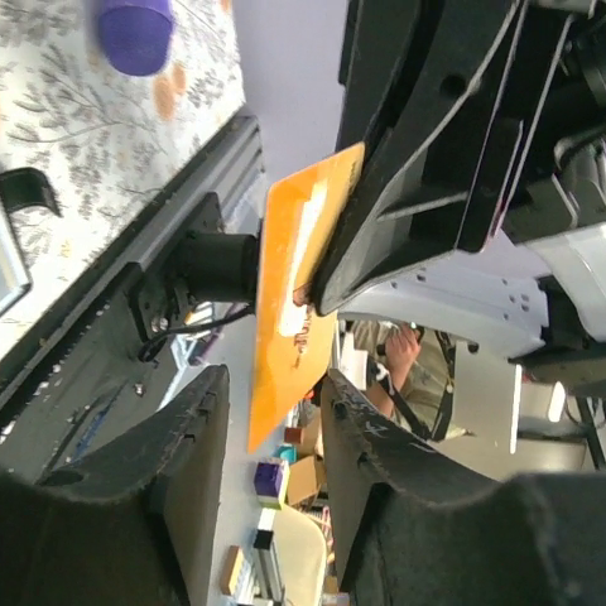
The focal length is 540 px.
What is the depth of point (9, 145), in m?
0.29
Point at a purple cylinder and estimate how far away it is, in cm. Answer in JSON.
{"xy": [129, 53], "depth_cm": 36.0}
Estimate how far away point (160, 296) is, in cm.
45.0
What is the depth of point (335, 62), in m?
0.67
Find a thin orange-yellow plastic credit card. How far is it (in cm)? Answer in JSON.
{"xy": [308, 196], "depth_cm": 13.5}
